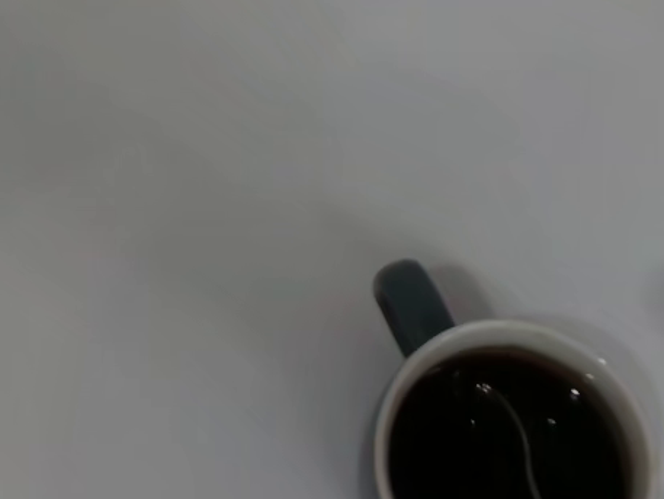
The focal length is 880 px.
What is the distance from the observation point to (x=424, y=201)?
36.5cm

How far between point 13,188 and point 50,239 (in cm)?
3.0

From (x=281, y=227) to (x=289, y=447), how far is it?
0.089 metres

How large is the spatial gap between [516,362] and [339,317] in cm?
8.9

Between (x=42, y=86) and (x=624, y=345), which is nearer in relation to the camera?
(x=624, y=345)

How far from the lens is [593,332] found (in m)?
0.340

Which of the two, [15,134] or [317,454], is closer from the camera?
[317,454]

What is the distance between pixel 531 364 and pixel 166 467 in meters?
0.144

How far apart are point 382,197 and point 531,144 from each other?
6.7cm

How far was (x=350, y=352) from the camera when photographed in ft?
1.130

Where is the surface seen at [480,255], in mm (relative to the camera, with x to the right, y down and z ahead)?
(60, 2, 354)

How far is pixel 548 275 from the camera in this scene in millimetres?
349

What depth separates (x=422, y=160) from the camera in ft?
1.220

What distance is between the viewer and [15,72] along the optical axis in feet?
1.319

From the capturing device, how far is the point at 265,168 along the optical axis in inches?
14.80

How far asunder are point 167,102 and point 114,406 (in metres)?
0.133

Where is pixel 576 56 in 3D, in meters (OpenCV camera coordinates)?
(0.108, -0.085, 0.384)

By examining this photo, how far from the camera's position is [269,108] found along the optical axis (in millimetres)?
386

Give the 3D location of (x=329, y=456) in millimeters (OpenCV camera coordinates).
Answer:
(-1, 77, 331)

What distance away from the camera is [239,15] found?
1.328ft
